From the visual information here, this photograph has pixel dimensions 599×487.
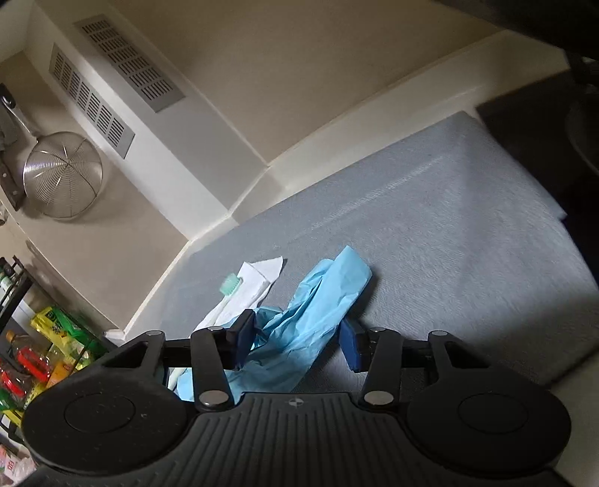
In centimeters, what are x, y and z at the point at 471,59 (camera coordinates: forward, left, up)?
(24.4, -22.6, 24.9)

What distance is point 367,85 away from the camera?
34.5 cm

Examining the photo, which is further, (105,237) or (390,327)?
(105,237)

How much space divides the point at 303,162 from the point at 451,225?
13.88 inches

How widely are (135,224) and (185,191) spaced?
11.9 cm

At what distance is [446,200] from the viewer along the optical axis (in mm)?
167

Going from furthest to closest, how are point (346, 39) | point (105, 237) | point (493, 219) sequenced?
point (105, 237), point (346, 39), point (493, 219)

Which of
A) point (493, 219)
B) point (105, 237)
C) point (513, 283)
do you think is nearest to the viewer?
point (513, 283)

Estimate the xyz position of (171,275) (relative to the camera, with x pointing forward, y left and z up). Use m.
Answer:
(0.462, 0.221, -0.041)

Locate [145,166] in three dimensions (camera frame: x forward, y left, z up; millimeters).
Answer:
(410, 255, 145)

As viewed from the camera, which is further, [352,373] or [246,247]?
[246,247]

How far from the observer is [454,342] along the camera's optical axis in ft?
0.260

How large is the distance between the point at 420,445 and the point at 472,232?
0.417ft

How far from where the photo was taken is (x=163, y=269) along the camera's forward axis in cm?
46.2

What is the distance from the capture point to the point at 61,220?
340 mm

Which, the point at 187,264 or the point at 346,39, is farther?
the point at 187,264

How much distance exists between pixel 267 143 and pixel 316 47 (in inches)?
7.72

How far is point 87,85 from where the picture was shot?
0.314 m

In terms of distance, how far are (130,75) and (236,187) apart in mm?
283

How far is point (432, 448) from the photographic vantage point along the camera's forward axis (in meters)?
0.038

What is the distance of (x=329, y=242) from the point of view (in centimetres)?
23.8

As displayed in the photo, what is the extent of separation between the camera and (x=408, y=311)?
136mm

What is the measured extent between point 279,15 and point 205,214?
13.33 inches
